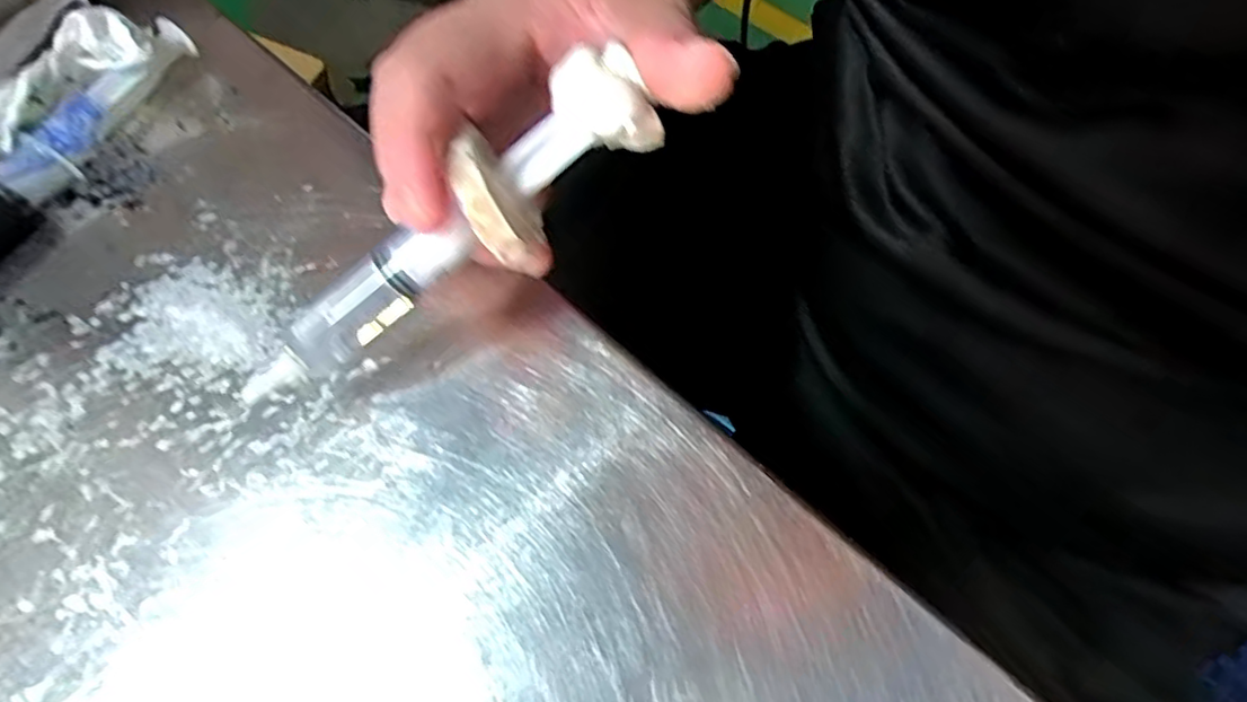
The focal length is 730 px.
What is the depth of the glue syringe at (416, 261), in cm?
19.1
